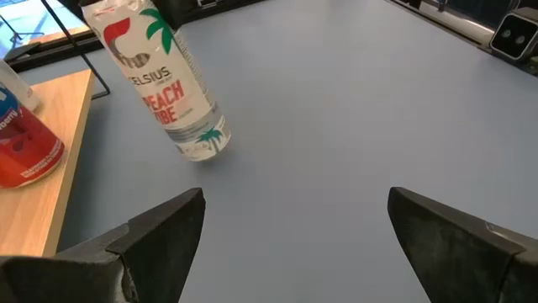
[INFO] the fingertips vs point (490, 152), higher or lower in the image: Lower.
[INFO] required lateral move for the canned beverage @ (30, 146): Left.
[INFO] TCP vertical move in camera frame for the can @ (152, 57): Up.
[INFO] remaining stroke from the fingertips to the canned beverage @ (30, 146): 13.7 cm.
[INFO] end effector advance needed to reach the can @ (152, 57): 12.7 cm.
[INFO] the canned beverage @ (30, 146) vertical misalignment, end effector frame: Down: 2.0 cm.
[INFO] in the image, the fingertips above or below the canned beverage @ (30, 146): Below.
